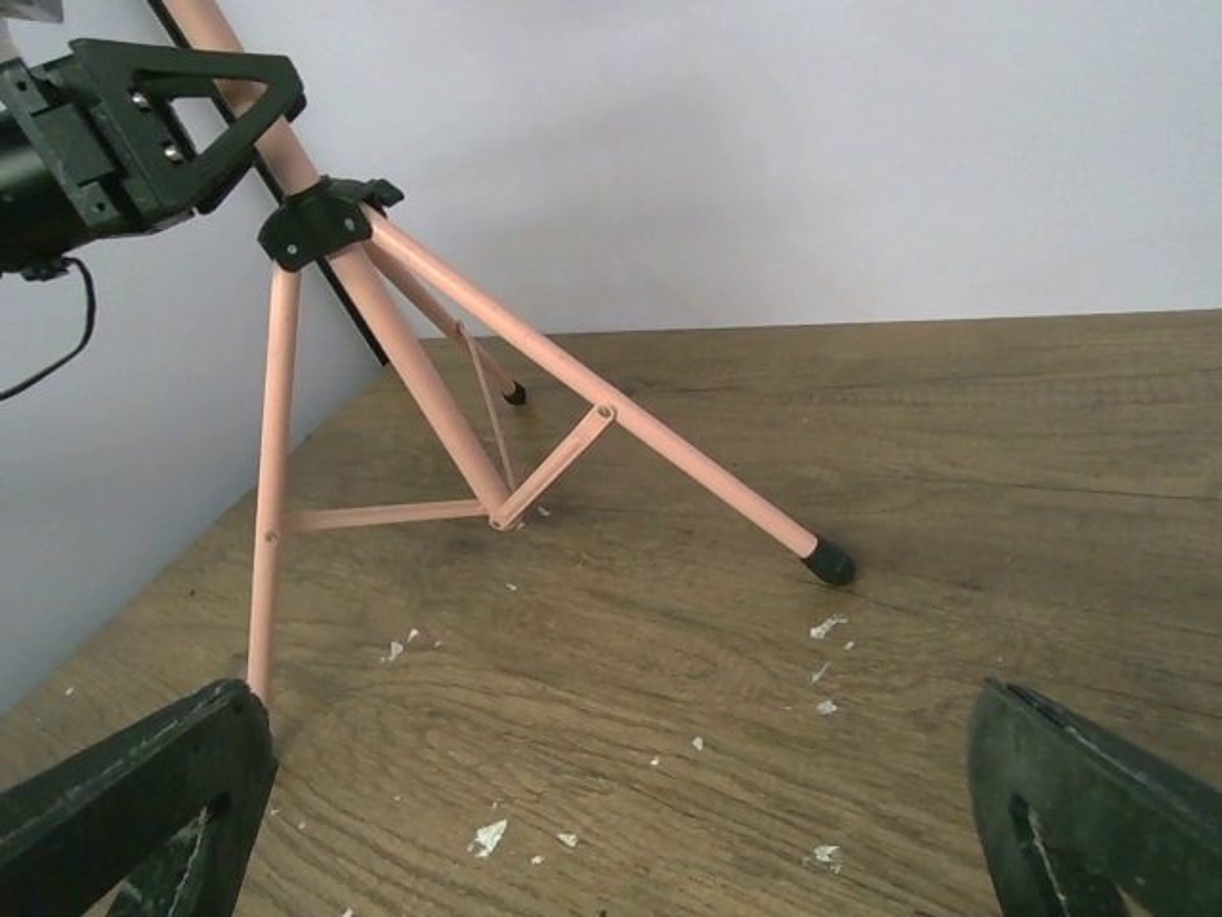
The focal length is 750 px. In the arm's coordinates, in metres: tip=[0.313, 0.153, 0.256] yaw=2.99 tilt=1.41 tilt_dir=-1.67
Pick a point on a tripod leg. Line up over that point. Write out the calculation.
Tripod leg: at (829, 562)
Going straight down, the gripper lands: below the picture
Gap right in the picture: about 0.040 m
Gap up in the picture: about 0.232 m
Picture right, in the arm's axes = (cos(yaw), sin(yaw)) = (cos(2.99), sin(2.99)) = (-0.989, 0.151)
Picture up, in the arm's axes = (-sin(yaw), cos(yaw)) = (-0.151, -0.989)
Move = gap right * picture right + gap up * picture up = 0.040 * (-0.989, 0.151) + 0.232 * (-0.151, -0.989) = (-0.075, -0.223) m
Target = tip + move = (0.313, 0.153) + (-0.075, -0.223) = (0.238, -0.070) m
Distance to move = sqrt((-0.075)^2 + (-0.223)^2) = 0.235 m
Lined up before the move (within 0.02 m)? 0.235 >= 0.02, so no
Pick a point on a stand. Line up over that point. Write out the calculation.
Stand: at (329, 218)
Going straight down, the gripper lands: below the picture
Gap right in the picture: about -0.139 m
Gap up in the picture: about 0.299 m
Picture right, in the arm's axes = (cos(yaw), sin(yaw)) = (cos(2.99), sin(2.99)) = (-0.989, 0.151)
Picture up, in the arm's axes = (-sin(yaw), cos(yaw)) = (-0.151, -0.989)
Move = gap right * picture right + gap up * picture up = -0.139 * (-0.989, 0.151) + 0.299 * (-0.151, -0.989) = (0.092, -0.317) m
Target = tip + move = (0.313, 0.153) + (0.092, -0.317) = (0.405, -0.164) m
Distance to move = sqrt(0.092^2 + (-0.317)^2) = 0.330 m
Lined up before the move (within 0.02 m)? 0.330 >= 0.02, so no
